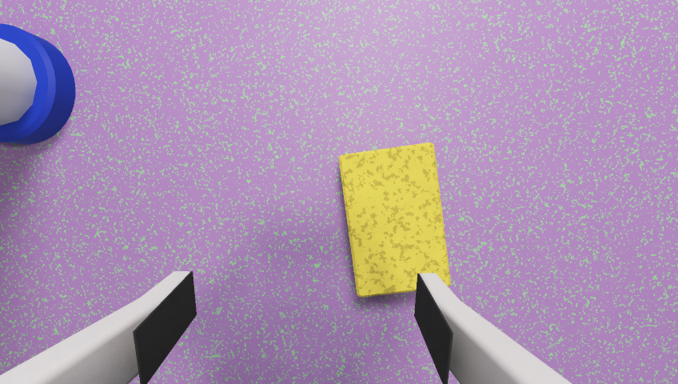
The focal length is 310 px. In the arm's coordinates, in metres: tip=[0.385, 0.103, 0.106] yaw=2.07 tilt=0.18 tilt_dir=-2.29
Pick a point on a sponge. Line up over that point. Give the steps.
Sponge: at (394, 218)
Where the gripper would land: (330, 232)
Gap right in the image ~ 0.048 m
Gap up in the image ~ 0.017 m
Image right, in the arm's axes = (cos(yaw), sin(yaw)) = (cos(2.07), sin(2.07)) = (-0.479, 0.878)
Image up, in the arm's axes = (-sin(yaw), cos(yaw)) = (-0.878, -0.479)
Move = gap right * image right + gap up * image up = 0.048 * (-0.479, 0.878) + 0.017 * (-0.878, -0.479) = (-0.038, 0.034) m
Target = tip + move = (0.385, 0.103) + (-0.038, 0.034) = (0.347, 0.137) m
Distance to move = sqrt((-0.038)**2 + 0.034**2) = 0.051 m
Lined up to begin with (within 0.02 m)? 0.051 >= 0.02, so no
